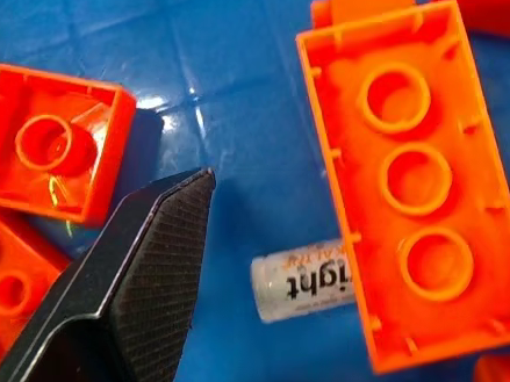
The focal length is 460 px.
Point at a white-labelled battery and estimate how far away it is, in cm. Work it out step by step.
Position in the image: (303, 280)
Edges: (294, 249), (309, 313)
Apparent size = √((309 − 294)² + (313 − 249)²) = 66 px
Real size ≈ 1.5 cm
Depth = focal length × real size ÷ apparent size = 460 × 1.5 ÷ 66 = 10.5 cm
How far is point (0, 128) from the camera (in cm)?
11.1
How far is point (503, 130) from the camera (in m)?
0.11
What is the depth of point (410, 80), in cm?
9.6
